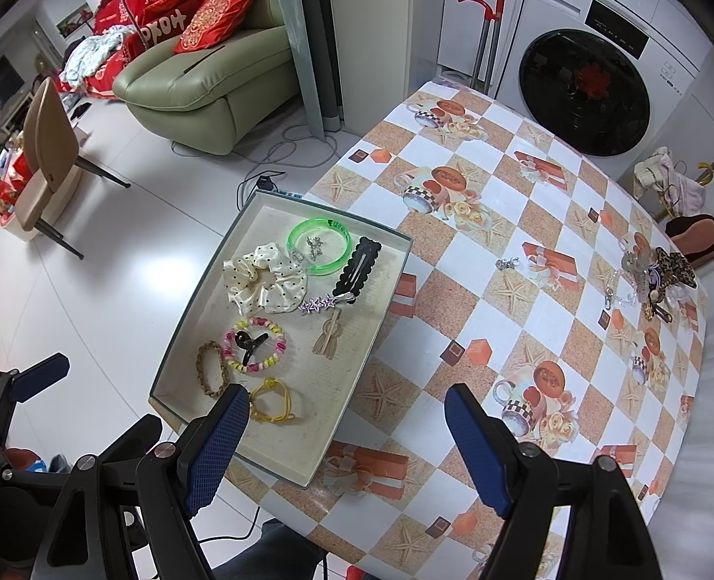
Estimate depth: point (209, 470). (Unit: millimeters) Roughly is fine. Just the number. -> 73
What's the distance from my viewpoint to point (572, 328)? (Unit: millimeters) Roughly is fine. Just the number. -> 324
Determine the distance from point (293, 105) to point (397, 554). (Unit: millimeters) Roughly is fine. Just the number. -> 1612
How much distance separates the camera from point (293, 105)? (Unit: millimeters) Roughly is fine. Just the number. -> 1261
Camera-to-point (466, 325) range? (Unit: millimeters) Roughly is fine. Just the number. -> 332
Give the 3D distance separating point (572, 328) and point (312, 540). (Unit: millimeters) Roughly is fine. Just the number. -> 413
